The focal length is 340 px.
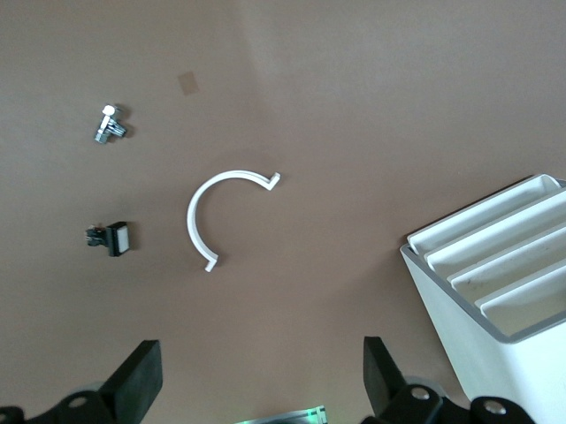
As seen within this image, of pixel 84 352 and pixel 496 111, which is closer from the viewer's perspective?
pixel 496 111

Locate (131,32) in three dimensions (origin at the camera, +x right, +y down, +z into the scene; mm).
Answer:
(-221, -263, 485)

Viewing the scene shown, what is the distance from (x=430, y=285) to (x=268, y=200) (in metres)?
0.28

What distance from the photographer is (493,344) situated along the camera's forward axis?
35.2cm

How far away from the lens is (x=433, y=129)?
550 mm

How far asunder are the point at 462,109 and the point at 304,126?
0.26 m

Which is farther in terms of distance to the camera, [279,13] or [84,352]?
[84,352]

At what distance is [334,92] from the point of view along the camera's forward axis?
1.724 ft

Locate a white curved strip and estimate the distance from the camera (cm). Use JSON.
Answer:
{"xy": [192, 215], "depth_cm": 55.2}

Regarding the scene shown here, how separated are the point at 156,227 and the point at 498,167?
0.58 meters

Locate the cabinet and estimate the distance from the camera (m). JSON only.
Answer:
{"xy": [483, 344], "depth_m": 0.387}

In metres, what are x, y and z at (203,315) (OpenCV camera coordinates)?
(-0.147, 0.179, 0.613)

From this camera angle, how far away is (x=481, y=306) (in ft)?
1.28

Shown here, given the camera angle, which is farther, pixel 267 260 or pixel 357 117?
pixel 267 260

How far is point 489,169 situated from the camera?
0.57m

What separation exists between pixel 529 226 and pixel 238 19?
20.81 inches

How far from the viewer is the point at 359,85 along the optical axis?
525 millimetres

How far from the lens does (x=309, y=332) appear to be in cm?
63.6

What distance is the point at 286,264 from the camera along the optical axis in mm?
597
